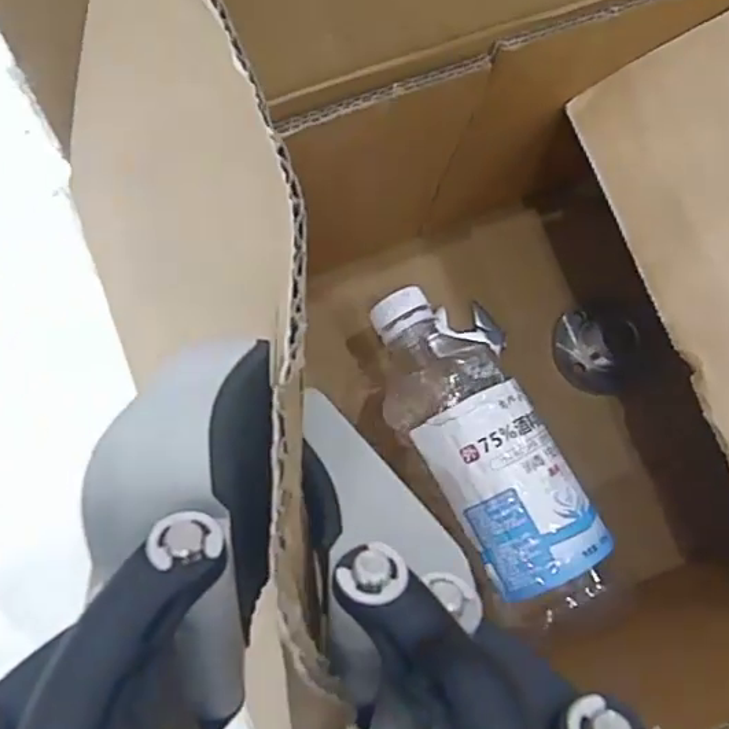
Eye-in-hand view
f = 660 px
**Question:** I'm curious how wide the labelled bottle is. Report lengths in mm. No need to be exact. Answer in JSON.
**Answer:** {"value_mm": 57}

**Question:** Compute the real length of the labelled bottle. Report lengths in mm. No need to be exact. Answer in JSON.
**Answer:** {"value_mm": 175}

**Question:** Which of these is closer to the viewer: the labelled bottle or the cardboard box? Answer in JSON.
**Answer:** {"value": "cardboard box"}

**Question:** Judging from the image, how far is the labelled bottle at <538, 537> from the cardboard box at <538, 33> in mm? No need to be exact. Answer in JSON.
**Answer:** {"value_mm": 202}

